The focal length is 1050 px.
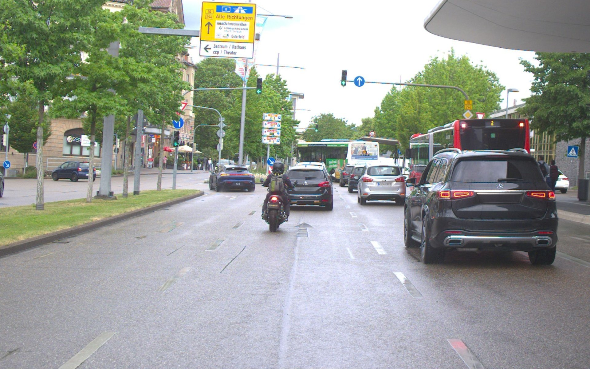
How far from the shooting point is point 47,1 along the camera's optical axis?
27377 millimetres

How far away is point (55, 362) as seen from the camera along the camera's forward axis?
26.7ft

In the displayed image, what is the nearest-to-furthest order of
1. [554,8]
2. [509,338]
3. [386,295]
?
[509,338], [386,295], [554,8]

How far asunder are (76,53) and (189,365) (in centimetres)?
2657

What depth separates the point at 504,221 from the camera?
15406mm

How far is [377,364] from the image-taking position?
26.9 ft

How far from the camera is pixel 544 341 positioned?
945 centimetres

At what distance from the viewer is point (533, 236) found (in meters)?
15.3

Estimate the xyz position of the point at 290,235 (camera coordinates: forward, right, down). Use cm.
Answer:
(2310, -6, 118)

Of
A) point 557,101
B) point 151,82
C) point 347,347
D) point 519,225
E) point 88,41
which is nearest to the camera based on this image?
point 347,347

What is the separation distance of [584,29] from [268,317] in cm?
3502

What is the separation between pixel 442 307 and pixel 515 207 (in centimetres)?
413

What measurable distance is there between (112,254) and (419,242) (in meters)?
5.64

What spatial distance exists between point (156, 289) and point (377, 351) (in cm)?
475

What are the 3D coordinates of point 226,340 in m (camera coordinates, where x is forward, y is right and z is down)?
(9.28, -0.59, 1.40)

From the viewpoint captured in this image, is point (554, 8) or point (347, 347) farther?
point (554, 8)

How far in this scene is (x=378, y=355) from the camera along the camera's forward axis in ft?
28.2

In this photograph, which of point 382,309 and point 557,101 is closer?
point 382,309

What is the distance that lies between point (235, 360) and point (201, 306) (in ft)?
10.5

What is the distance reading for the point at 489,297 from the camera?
1251cm

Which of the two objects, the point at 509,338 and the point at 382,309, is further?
the point at 382,309

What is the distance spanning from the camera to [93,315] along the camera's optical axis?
34.9 ft

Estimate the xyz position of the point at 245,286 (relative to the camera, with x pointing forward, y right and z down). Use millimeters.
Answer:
(13360, -607, 1327)
